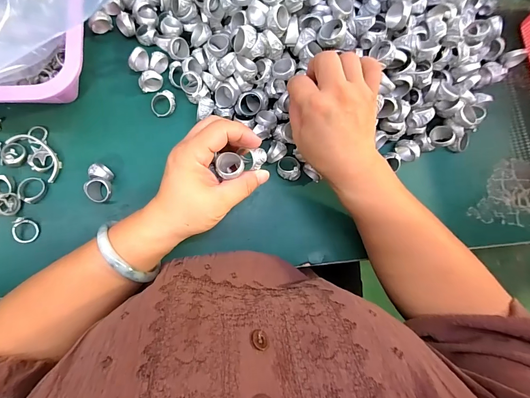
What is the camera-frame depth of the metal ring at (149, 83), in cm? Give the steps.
Edges: (138, 81), (163, 81)
Actual size parallel to the image plane ≈ 2.9 cm
Size in pixels = 163 − 138 = 25 px
Focal length ≈ 290 px
Distance = focal length × actual size / size in pixels = 290 × 2.9 / 25 = 33.6 cm
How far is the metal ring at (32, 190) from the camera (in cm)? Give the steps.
Edges: (17, 190), (47, 190)
Actual size parallel to the image plane ≈ 3.1 cm
Size in pixels = 47 − 17 = 30 px
Distance = focal length × actual size / size in pixels = 290 × 3.1 / 30 = 30.0 cm
